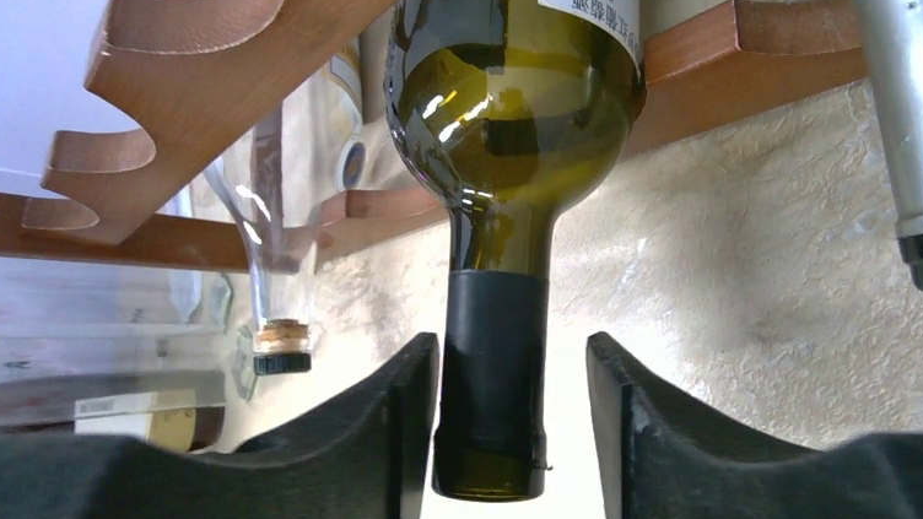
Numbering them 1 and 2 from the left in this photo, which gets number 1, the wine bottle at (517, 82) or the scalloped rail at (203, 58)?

the scalloped rail

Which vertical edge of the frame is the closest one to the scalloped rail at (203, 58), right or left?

left

